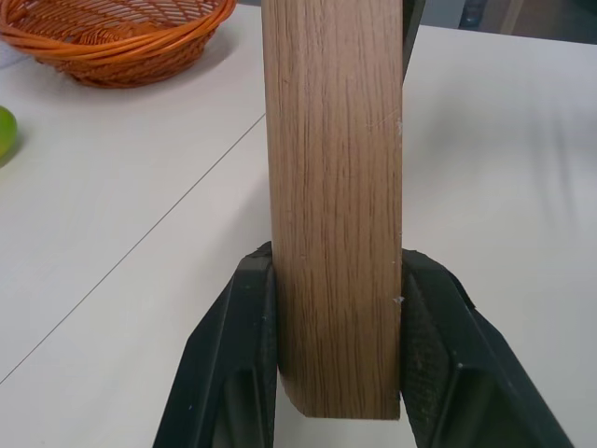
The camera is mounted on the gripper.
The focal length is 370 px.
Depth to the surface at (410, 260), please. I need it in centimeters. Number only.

8.2

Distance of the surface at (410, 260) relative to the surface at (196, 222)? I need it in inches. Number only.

8.8

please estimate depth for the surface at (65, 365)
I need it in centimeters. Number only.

20.5

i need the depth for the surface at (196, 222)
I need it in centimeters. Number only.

28.2

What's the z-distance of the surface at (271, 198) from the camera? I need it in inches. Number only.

3.3

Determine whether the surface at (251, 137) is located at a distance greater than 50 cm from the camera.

no

